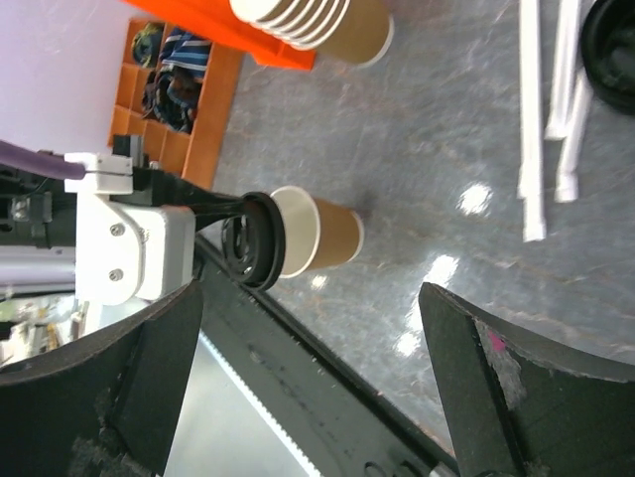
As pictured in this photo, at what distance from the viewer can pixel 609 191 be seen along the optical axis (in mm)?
283

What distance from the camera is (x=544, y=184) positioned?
310 mm

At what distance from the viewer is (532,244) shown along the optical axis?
317 mm

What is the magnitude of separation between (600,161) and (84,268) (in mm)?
343

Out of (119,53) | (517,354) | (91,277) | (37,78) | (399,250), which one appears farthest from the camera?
(119,53)

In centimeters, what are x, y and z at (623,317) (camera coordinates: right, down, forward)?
(22.1, 5.6, 27.6)

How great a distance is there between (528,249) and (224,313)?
0.43m

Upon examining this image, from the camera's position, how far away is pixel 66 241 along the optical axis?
0.23 meters

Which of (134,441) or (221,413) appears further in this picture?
(221,413)

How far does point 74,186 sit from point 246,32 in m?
0.33

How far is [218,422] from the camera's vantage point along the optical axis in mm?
599

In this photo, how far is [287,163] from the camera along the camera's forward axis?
0.51 metres

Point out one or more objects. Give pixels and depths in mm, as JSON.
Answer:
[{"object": "takeout coffee", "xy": [332, 241], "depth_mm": 372}]

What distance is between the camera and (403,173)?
0.40 m

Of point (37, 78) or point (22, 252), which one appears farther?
point (22, 252)

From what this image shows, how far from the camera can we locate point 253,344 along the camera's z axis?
21.53 inches

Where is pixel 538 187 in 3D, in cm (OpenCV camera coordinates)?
(17.7, -4.1, 30.7)

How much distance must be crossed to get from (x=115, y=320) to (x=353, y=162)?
2.334 ft
